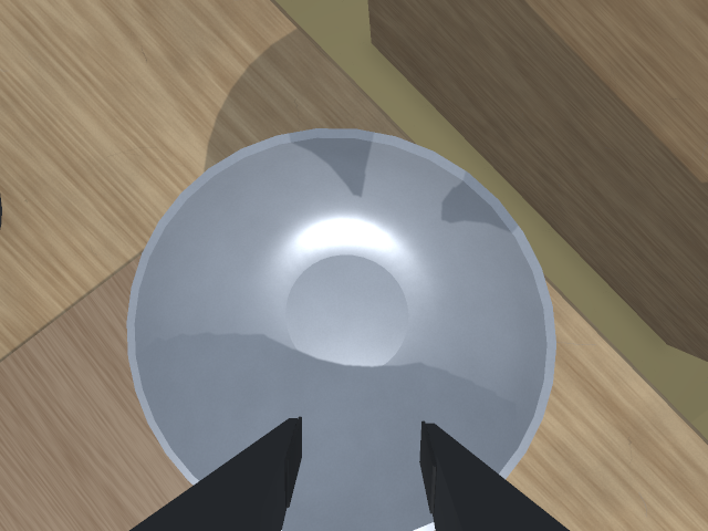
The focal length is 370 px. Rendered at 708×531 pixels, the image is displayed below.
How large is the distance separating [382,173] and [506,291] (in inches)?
2.57

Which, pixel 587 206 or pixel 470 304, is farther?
pixel 587 206

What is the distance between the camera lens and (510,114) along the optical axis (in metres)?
0.62

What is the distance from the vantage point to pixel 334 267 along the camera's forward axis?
17.6 cm

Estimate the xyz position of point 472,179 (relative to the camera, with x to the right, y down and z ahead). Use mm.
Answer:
(38, -27, 119)

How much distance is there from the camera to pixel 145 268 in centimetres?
13.2

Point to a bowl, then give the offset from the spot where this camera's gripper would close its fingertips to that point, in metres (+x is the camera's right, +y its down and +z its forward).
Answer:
[341, 322], offset (-0.008, -0.019, 0.080)

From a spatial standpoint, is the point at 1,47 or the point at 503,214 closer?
the point at 503,214

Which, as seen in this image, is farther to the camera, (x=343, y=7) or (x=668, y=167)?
(x=343, y=7)

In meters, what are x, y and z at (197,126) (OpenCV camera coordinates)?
(-0.076, -0.068, 0.182)

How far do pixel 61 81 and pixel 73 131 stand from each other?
0.02 meters

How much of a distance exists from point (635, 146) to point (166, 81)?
1.641 feet

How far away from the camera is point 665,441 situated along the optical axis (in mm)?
178

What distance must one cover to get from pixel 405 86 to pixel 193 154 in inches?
31.92

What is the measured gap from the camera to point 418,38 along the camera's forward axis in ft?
2.18

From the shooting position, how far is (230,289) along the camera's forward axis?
170mm

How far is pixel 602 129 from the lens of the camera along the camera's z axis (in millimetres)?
465

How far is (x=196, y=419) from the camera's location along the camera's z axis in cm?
15.3
